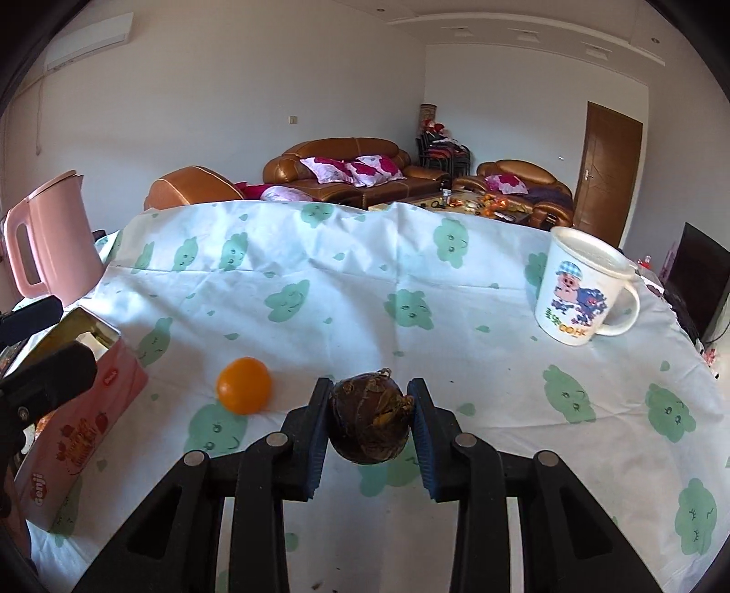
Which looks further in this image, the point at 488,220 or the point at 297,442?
the point at 488,220

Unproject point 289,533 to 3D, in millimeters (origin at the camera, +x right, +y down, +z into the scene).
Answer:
(-41, 114, 109)

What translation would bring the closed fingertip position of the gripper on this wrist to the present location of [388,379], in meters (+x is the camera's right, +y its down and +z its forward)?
(0.007, -0.010, -0.018)

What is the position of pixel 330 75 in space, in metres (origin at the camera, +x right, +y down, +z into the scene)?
(-0.428, -2.689, 2.285)

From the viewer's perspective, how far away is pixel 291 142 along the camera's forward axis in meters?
2.424

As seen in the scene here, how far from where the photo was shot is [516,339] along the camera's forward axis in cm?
23.7

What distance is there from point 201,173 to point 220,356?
1380 mm

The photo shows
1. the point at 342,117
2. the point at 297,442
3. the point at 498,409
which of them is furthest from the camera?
the point at 342,117

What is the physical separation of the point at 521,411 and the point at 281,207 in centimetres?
36.0

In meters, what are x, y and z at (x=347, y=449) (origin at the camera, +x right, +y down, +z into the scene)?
(-0.008, 0.052, 0.099)

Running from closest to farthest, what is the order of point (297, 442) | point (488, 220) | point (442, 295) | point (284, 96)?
1. point (297, 442)
2. point (442, 295)
3. point (488, 220)
4. point (284, 96)

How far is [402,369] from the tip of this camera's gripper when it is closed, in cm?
7.9

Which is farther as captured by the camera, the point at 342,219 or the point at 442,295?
the point at 342,219

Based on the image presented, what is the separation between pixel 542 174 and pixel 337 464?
3.918 m

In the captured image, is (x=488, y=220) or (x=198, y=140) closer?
(x=488, y=220)

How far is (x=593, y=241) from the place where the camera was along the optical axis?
223mm

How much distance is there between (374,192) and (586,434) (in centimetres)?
250.8

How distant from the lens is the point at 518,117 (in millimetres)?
2797

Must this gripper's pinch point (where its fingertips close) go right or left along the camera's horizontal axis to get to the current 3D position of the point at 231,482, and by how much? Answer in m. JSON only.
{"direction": "left", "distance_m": 0.040}

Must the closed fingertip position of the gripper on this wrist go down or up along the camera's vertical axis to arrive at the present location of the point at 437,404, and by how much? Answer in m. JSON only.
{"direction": "down", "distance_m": 0.025}

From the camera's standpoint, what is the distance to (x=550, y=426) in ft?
0.524

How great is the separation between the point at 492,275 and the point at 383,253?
13.3cm

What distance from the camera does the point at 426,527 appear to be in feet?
0.369

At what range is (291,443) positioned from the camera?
0.248 feet

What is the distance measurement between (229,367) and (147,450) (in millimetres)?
92

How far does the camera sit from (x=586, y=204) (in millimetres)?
2776

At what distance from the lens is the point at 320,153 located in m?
2.452
